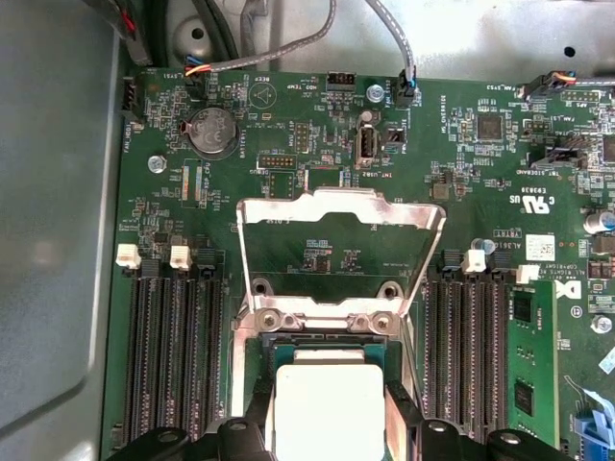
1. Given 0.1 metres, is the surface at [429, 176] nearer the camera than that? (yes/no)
No
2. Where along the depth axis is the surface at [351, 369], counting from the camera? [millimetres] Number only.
146
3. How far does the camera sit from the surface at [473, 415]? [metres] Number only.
0.156
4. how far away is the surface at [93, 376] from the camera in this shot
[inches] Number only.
6.0
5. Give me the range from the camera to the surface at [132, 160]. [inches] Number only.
6.5
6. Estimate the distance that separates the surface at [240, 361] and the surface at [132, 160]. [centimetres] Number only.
9.8
